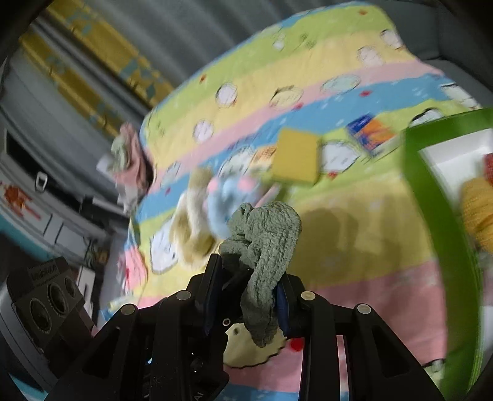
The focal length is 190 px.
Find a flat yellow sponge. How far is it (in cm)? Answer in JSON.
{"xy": [295, 157], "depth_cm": 25.3}
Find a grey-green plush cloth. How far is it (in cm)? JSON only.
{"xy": [264, 237], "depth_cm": 10.2}
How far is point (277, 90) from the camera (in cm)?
45.5
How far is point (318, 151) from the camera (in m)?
0.252
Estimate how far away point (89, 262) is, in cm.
162.6
